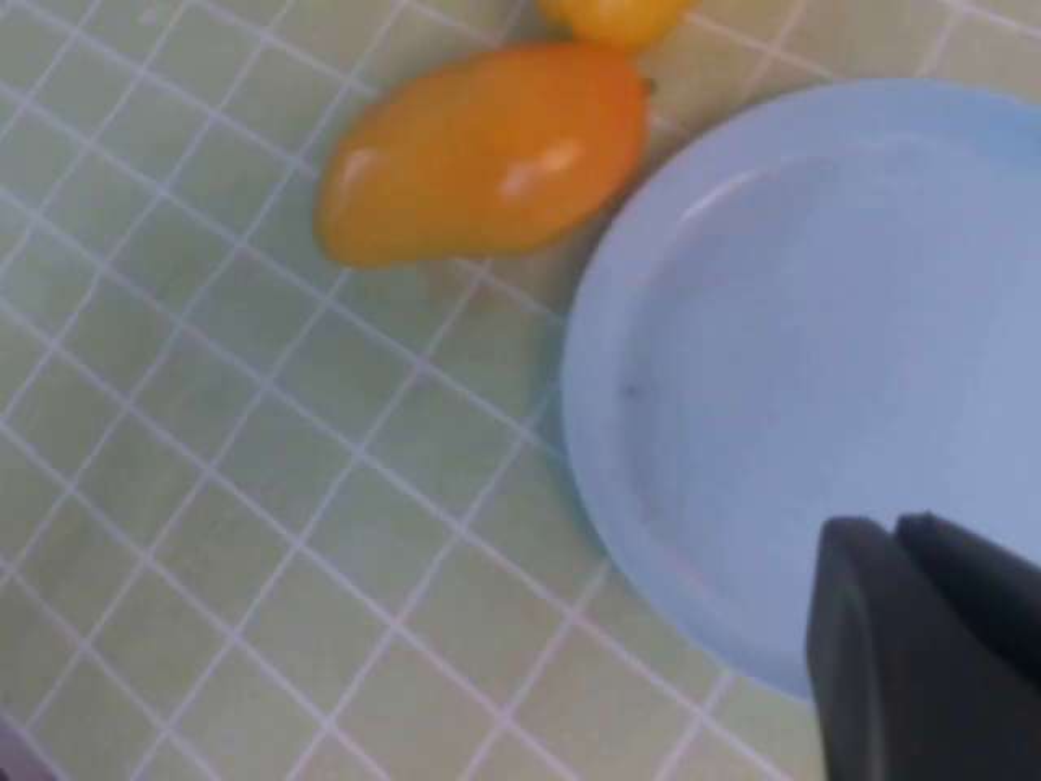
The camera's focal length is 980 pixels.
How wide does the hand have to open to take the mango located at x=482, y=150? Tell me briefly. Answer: My estimate is 65 millimetres.
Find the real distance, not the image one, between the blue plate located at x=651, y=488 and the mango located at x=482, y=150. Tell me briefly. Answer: Straight line: 122 millimetres.
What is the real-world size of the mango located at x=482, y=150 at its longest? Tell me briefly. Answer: About 109 millimetres, I think.
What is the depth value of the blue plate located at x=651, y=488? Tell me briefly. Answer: Estimated at 319 millimetres.
